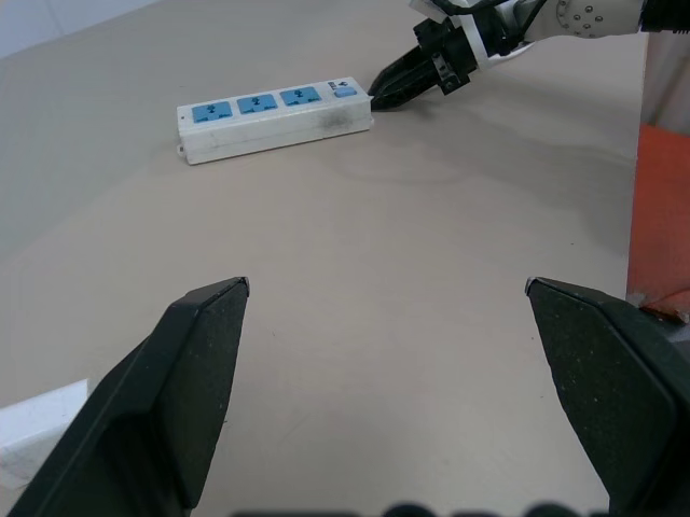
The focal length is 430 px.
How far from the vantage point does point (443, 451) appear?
19.8cm

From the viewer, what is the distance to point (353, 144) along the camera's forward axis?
383mm

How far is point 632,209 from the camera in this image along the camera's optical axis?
31.9 cm

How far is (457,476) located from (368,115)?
0.310 m

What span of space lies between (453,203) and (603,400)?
26.2 cm

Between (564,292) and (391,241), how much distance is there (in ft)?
0.688

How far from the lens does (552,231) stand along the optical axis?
0.302 m

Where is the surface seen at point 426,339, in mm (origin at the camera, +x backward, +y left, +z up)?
(-241, -45, -45)

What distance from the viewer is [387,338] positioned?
0.241 metres

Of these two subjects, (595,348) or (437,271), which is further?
(437,271)

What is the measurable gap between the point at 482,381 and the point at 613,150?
0.277m

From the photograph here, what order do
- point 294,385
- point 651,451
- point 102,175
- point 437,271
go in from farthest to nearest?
point 102,175
point 437,271
point 294,385
point 651,451

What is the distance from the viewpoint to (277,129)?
1.218 feet

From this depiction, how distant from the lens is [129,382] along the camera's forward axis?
0.062 metres

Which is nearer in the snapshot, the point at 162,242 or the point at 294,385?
the point at 294,385

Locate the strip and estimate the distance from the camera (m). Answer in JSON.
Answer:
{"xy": [275, 113], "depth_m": 0.365}

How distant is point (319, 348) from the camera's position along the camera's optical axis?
9.32 inches

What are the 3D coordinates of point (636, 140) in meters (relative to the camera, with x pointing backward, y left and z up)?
(-0.385, -0.265, 0.110)
